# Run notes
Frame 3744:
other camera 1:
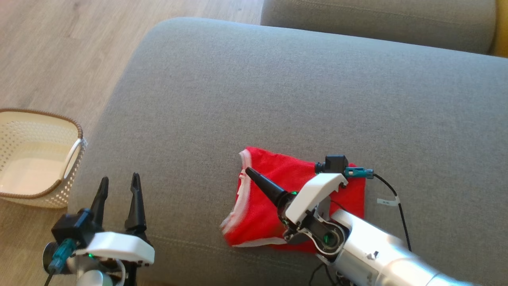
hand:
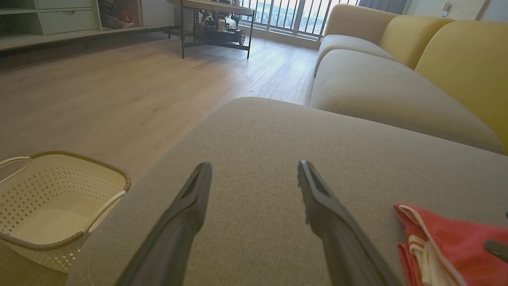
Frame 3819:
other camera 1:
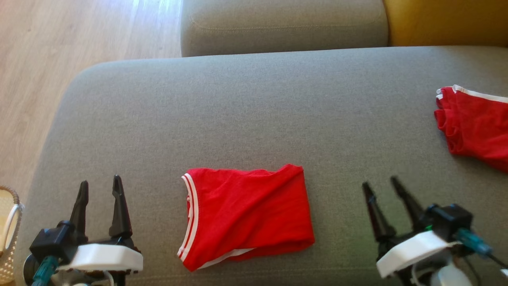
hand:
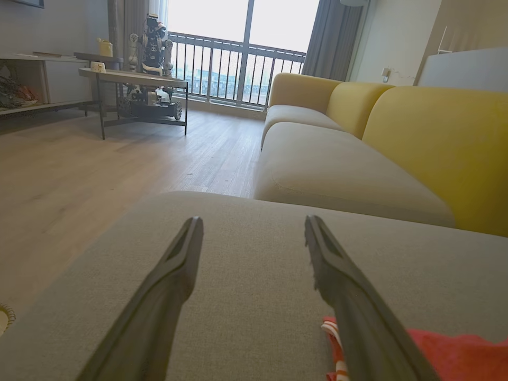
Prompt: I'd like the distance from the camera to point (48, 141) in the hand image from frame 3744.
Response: 82.3 cm

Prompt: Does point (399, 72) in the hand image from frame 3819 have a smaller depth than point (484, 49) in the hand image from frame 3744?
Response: No

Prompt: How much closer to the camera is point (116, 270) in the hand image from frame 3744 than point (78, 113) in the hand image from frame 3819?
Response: 224.4 cm

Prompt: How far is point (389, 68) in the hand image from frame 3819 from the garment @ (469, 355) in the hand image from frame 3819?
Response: 231.1 cm

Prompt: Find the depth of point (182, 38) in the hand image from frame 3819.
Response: 329.6 cm

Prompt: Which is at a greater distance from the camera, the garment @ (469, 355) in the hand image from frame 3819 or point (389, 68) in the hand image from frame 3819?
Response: Point (389, 68) in the hand image from frame 3819

